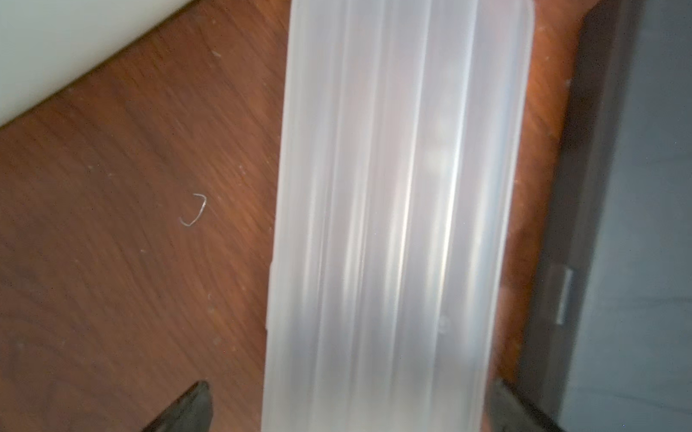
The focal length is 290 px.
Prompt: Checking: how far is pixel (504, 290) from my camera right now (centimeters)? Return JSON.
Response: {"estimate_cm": 10.9}

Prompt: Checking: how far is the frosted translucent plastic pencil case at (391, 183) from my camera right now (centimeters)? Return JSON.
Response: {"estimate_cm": 10.9}

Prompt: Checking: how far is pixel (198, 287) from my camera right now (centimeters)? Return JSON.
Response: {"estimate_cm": 12.0}

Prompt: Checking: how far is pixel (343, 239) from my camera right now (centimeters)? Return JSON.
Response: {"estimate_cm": 11.3}

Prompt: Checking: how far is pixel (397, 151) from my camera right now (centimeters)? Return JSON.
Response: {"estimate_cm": 10.8}

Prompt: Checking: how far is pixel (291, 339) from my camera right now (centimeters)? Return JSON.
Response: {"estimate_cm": 11.8}

